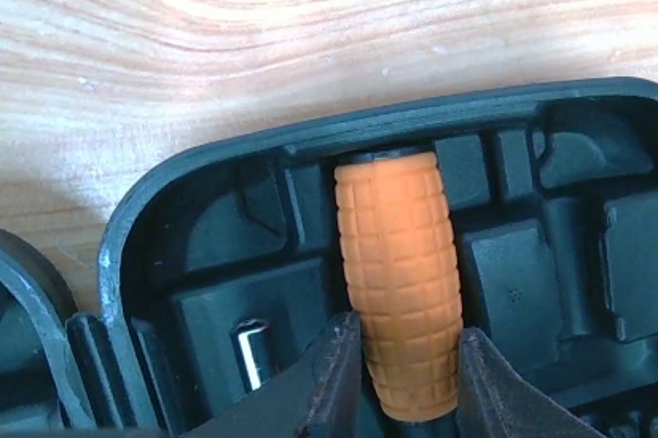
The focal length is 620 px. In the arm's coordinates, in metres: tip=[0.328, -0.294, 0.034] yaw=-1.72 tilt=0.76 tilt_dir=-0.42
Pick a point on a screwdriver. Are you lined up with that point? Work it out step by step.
Screwdriver: at (399, 289)
Going straight down, the gripper lands at: (409, 337)
Offset right in the picture: about -0.006 m
Offset up in the picture: about 0.014 m
Picture right, in the arm's axes = (cos(yaw), sin(yaw)) = (cos(-1.72), sin(-1.72)) = (-0.149, -0.989)
Picture up, in the arm's axes = (-sin(yaw), cos(yaw)) = (0.989, -0.149)
Move = offset right * picture right + offset up * picture up = -0.006 * (-0.149, -0.989) + 0.014 * (0.989, -0.149) = (0.015, 0.004) m
Goal = tip + move = (0.328, -0.294) + (0.015, 0.004) = (0.343, -0.290) m
Length of the move = sqrt(0.015^2 + 0.004^2) = 0.016 m
Lined up (within 0.02 m)? 0.016 < 0.02, so yes
